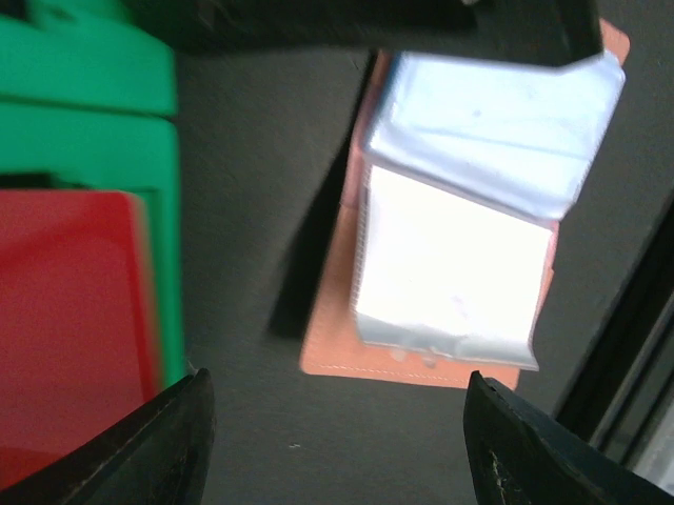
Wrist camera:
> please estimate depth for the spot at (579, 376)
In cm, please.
22.5
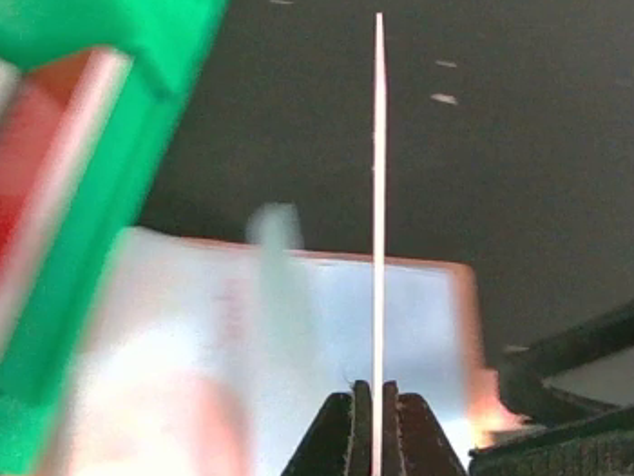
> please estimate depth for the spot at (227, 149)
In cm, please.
24.7
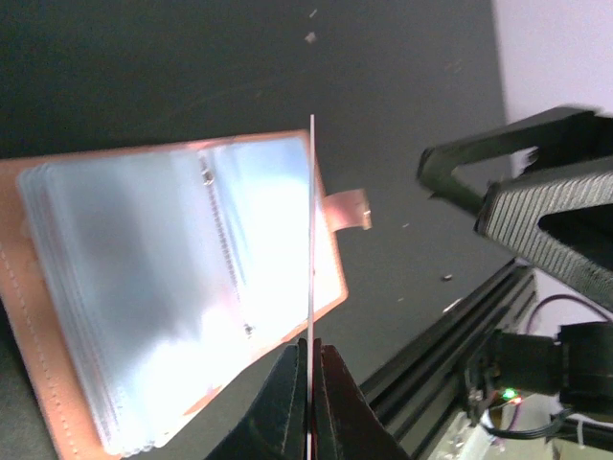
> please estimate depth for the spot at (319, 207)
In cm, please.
22.1
